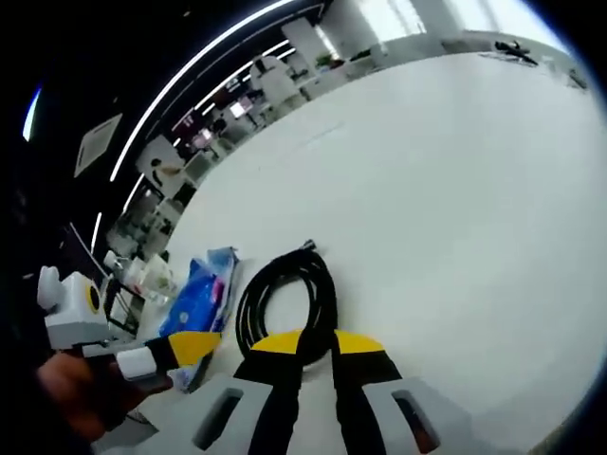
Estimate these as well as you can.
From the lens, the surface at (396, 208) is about 7.3 inches away.
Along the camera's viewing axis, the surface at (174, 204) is 117.7 inches out.
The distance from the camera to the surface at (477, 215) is 5.1 inches.
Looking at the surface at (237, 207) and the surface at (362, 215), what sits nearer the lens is the surface at (362, 215).
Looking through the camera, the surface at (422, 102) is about 11.6 inches away.
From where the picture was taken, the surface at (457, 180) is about 6.3 inches away.
